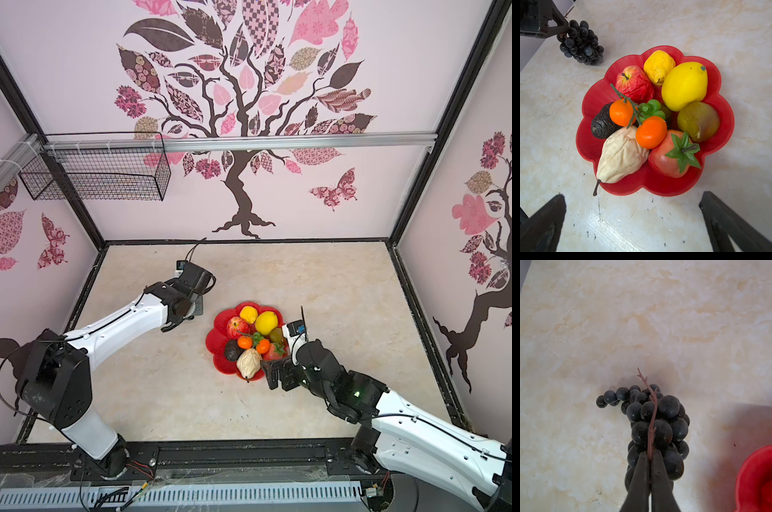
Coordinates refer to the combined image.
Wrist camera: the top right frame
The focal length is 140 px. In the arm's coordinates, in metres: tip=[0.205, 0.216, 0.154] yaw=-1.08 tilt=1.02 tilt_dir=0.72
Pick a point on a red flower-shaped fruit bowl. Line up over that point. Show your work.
Red flower-shaped fruit bowl: pixel (587, 142)
Where the gripper would land: (667, 205)
Offset right in the picture ≈ -0.124 m
Offset up in the picture ≈ 0.092 m
Picture right, in the arm's axes = (cos(yaw), sin(yaw)) = (cos(-1.08), sin(-1.08)) = (0.471, -0.882)
Picture up, in the arm's axes = (-sin(yaw), cos(yaw)) = (0.882, 0.471)
Move = offset right × picture right + offset up × picture up = -0.124 × (0.471, -0.882) + 0.092 × (0.882, 0.471) = (0.023, 0.153) m
Target = tip + move = (0.205, 0.216) + (0.023, 0.153) = (0.228, 0.369) m
Distance to move = √(0.023² + 0.153²) = 0.155 m
Already lined up (within 0.02 m)? 0.155 ≥ 0.02, so no
